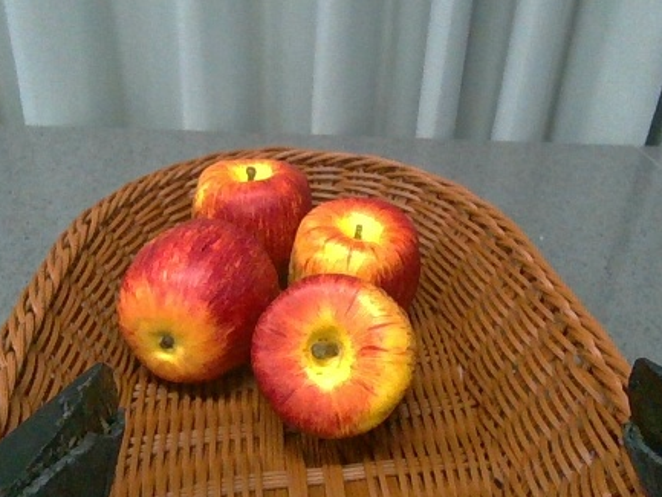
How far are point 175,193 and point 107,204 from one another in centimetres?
4.7

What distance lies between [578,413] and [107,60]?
0.567m

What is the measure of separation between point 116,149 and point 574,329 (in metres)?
0.461

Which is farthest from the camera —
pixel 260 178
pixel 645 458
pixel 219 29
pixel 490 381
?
pixel 219 29

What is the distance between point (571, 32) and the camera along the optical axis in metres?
0.625

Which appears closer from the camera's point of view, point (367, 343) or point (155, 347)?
point (367, 343)

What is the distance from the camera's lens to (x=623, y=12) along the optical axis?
1.957 ft

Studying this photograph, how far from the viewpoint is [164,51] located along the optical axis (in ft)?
1.999

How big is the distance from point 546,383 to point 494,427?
0.107 ft

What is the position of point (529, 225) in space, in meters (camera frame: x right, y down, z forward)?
(0.155, -0.018, 0.482)

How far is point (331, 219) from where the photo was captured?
0.312 metres

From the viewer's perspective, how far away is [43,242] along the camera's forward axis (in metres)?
0.421

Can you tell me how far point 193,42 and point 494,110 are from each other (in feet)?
1.050

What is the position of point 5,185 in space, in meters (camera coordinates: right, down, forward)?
(-0.272, -0.052, 0.495)

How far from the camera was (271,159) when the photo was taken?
0.367 metres

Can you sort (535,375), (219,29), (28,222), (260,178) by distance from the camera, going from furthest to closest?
(219,29) > (28,222) > (260,178) > (535,375)

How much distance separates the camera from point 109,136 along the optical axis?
60.4 centimetres

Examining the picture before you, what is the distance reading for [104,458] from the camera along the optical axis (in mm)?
90

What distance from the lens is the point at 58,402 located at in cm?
8.4

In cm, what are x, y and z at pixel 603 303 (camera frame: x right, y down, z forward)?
(17.2, 3.5, 39.3)

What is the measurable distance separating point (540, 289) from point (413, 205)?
11.5cm

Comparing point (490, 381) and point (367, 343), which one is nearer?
point (367, 343)

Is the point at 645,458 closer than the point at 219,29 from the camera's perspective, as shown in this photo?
Yes
